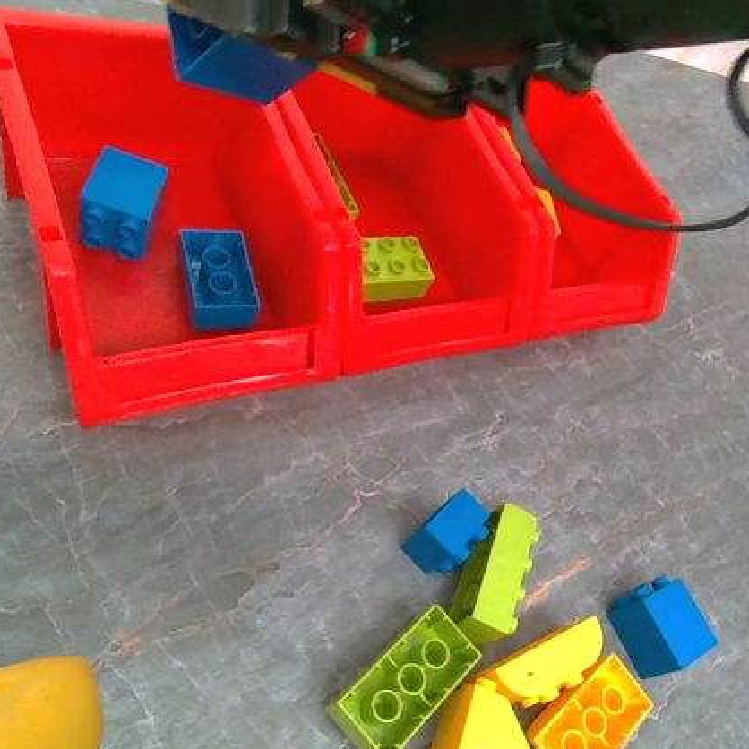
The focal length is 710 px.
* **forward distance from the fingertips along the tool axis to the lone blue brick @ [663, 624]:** 21 cm
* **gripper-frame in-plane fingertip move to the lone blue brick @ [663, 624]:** 11 cm right and 17 cm down
